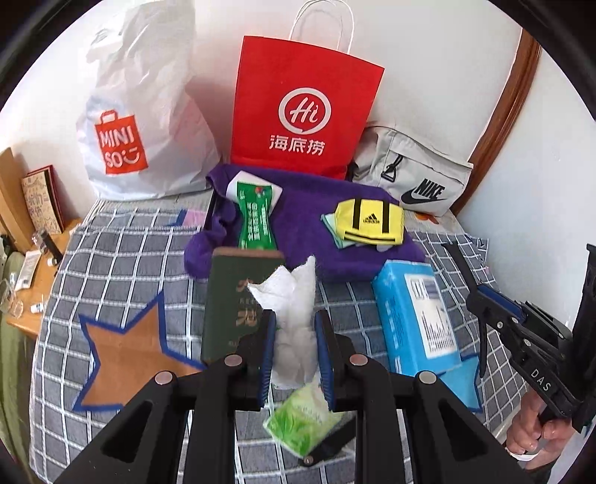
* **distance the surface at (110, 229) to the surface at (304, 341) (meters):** 0.345
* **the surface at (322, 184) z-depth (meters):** 0.416
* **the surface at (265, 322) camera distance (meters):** 0.105
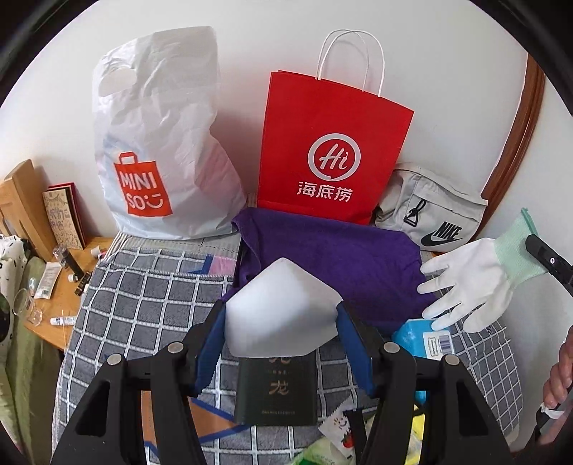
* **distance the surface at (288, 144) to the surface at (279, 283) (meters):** 0.268
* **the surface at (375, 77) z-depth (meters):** 0.302
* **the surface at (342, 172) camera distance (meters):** 0.336
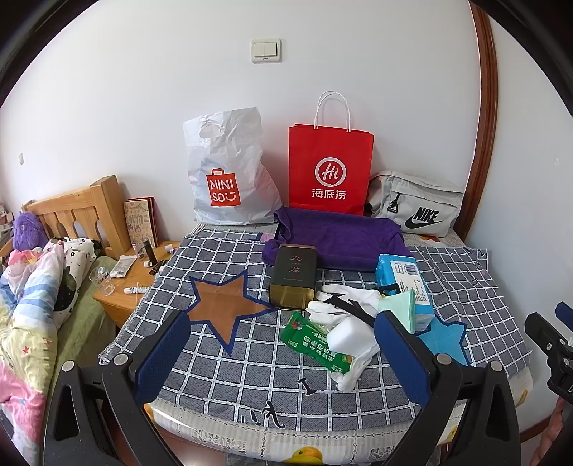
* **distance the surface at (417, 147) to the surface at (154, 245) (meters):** 1.075
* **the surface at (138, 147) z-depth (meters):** 0.645
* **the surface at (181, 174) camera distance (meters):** 0.710
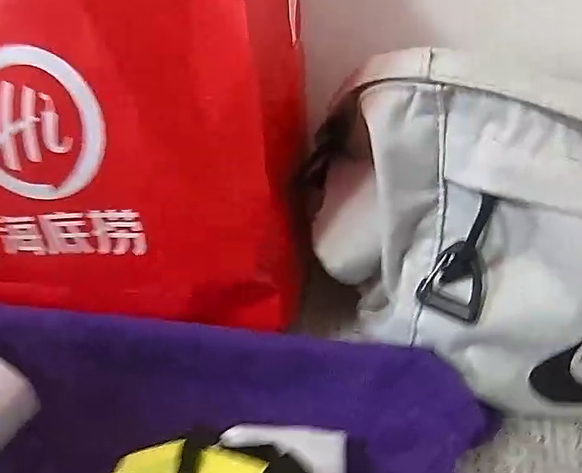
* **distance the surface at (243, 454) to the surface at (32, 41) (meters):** 0.199
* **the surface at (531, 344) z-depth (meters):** 0.229
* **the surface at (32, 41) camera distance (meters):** 0.202
